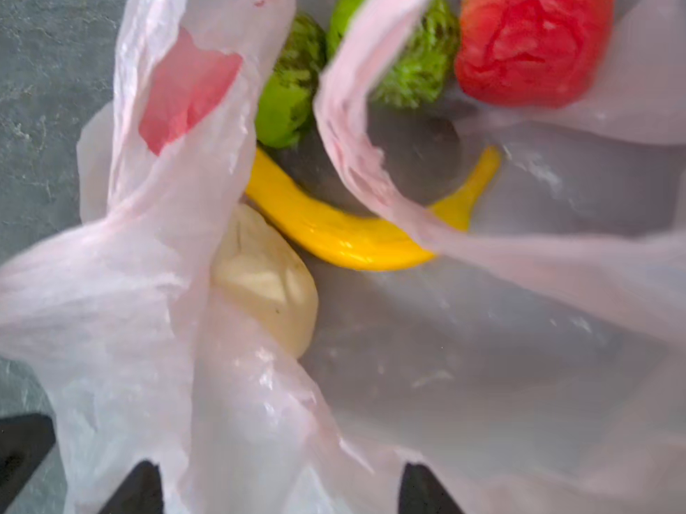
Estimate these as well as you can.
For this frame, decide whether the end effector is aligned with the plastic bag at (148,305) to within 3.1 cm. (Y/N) N
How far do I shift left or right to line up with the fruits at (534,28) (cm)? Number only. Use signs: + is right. 11.0
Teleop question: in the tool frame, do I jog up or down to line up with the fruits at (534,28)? up
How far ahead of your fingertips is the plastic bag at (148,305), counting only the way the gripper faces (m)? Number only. 0.071
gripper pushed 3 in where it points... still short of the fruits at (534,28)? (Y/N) Y
